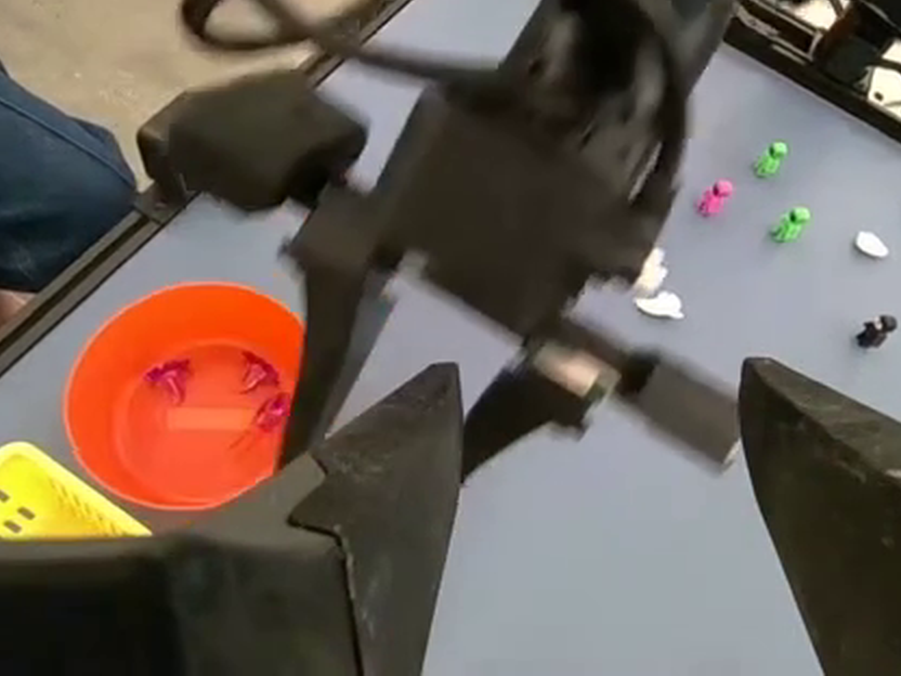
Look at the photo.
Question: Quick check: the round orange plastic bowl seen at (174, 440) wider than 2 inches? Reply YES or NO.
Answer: YES

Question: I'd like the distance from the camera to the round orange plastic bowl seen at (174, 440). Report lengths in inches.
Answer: I'd say 14.5 inches.

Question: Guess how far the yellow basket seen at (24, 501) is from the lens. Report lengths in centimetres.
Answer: Around 31.6 centimetres.

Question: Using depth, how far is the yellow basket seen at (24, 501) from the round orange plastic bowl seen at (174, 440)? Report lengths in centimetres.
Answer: Approximately 6.9 centimetres.

